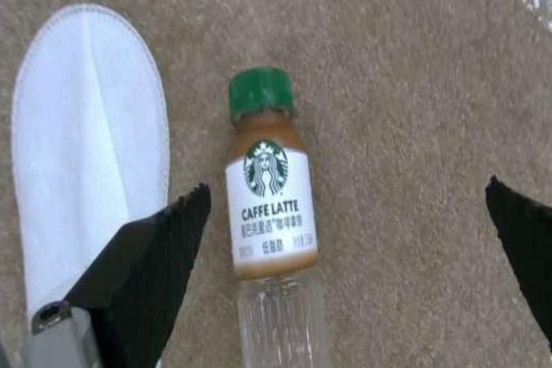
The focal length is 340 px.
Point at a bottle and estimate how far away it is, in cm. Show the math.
Position in the image: (272, 220)
Edge pixels: (232, 248), (316, 239)
Span in pixels = √((316 - 232)² + (248 - 239)²) = 84 px
Actual span ≈ 4.9 cm
Distance from the camera = focal length · actual span / span in pixels = 340 · 4.9 / 84 = 19.8 cm
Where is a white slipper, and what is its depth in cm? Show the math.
Position in the image: (90, 128)
Edge pixels: (13, 165), (168, 150)
Span in pixels = √((168 - 13)² + (165 - 150)²) = 156 px
Actual span ≈ 10.4 cm
Distance from the camera = focal length · actual span / span in pixels = 340 · 10.4 / 156 = 22.7 cm
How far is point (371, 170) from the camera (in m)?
0.242
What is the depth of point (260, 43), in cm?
24.7
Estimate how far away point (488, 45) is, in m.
0.244
